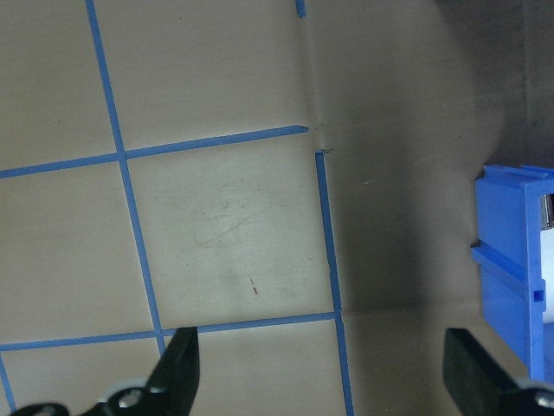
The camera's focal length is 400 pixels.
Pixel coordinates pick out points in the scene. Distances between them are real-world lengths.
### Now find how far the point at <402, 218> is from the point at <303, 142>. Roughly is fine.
Roughly 14 centimetres.

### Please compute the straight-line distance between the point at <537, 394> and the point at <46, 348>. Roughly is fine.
Roughly 58 centimetres.

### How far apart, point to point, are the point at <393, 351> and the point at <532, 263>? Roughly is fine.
Roughly 21 centimetres.

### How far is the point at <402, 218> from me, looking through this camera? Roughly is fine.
Roughly 46 centimetres.

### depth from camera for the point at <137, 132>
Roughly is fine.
Roughly 46 centimetres.

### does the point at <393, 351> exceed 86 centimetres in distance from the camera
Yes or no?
No.

